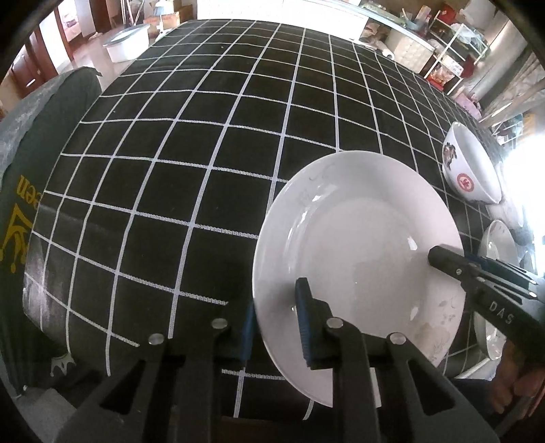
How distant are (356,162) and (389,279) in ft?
0.293

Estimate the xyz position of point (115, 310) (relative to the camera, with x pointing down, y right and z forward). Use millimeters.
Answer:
(58, -114, 108)

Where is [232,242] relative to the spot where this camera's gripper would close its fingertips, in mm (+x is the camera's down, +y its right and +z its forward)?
(-25, -28, 6)

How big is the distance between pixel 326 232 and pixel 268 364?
9.5 cm

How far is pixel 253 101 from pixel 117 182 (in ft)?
0.479

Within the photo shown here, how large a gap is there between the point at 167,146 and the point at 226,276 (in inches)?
4.67

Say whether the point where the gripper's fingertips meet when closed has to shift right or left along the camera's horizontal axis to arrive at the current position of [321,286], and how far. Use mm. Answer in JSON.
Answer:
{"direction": "right", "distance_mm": 29}

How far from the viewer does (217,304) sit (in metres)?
0.123

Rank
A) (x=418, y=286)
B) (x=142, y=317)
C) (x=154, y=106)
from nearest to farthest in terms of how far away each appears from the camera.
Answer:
(x=142, y=317) → (x=418, y=286) → (x=154, y=106)

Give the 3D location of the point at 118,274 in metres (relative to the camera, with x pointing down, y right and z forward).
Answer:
(0.033, -0.111, 0.116)

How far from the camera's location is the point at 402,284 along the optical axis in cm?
13.8

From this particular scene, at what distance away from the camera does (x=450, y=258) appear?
119mm

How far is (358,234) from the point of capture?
0.455 ft

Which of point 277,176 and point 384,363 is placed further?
point 277,176

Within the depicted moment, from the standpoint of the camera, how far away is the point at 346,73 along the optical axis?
0.224m

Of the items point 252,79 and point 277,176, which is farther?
point 252,79

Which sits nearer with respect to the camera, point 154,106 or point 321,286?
point 321,286

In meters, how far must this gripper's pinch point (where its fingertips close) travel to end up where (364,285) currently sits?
0.063

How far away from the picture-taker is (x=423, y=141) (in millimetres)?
208

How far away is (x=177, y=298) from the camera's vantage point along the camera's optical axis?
0.120m

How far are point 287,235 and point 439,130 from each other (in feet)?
1.065

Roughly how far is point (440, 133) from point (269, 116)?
0.921ft

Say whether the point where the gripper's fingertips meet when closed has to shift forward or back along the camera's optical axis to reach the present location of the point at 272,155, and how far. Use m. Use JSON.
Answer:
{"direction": "forward", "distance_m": 0.030}

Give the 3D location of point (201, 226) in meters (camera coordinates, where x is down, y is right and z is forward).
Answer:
(-0.001, -0.050, 0.136)

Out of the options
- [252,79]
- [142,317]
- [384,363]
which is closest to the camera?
[384,363]

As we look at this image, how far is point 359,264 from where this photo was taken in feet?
0.446

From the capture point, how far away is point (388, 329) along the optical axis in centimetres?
12.6
